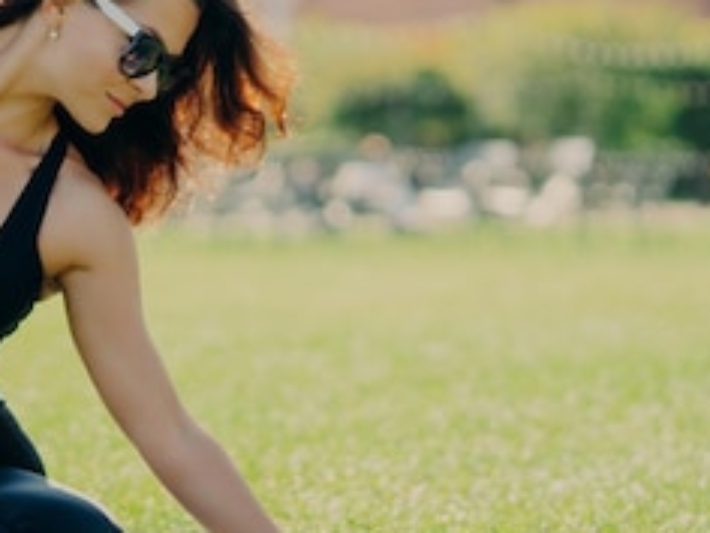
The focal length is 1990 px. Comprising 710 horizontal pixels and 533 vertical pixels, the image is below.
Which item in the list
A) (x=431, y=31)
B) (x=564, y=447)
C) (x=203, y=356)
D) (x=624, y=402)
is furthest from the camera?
(x=431, y=31)

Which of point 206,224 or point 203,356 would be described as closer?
point 203,356

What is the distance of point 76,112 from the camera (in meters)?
3.06

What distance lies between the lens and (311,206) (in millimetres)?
20630

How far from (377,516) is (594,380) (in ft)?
10.5

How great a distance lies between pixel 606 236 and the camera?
22.1m

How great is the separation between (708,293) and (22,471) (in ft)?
32.0

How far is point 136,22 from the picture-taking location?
3001 millimetres

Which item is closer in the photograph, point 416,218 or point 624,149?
point 416,218

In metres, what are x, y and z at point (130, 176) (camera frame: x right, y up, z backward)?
(-0.37, 0.15, -3.26)

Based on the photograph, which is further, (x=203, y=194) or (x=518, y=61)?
(x=518, y=61)

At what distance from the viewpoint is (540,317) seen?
10.8 meters

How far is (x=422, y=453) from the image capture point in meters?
5.66

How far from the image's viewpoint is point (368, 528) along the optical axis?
439cm

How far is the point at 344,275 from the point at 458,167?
38.5ft

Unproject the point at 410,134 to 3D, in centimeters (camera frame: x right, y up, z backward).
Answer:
(95, 226, -3399)

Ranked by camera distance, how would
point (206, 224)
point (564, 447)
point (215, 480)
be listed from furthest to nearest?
point (206, 224) → point (564, 447) → point (215, 480)

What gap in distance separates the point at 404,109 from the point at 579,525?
2962cm

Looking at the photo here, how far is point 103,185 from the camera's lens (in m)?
3.25

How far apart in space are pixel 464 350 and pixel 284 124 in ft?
18.4

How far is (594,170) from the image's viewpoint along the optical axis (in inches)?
900

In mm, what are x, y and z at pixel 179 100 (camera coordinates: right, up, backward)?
(-287, 270, -3225)

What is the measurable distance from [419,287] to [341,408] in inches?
260
